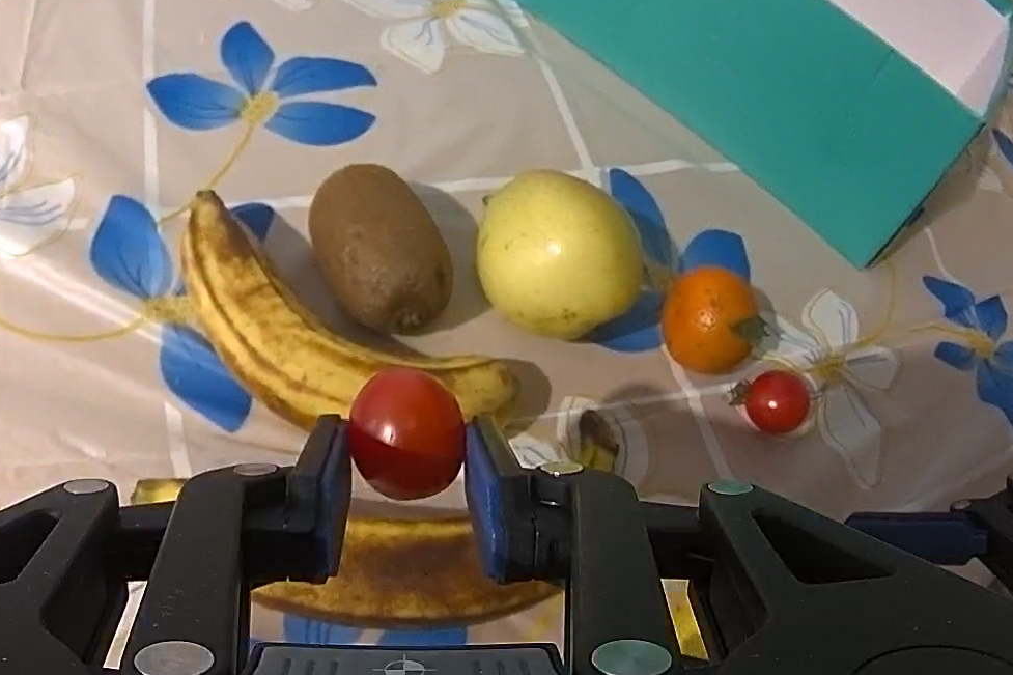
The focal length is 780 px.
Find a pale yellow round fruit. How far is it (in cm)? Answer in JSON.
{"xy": [557, 253], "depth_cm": 26.8}
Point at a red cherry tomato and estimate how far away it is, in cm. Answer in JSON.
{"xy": [407, 445], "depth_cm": 12.8}
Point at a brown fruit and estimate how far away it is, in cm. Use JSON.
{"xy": [385, 258], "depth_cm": 27.3}
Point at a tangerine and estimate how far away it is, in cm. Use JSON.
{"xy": [712, 329], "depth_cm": 27.4}
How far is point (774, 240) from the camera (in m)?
0.35
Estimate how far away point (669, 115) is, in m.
0.39
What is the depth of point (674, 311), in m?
0.29
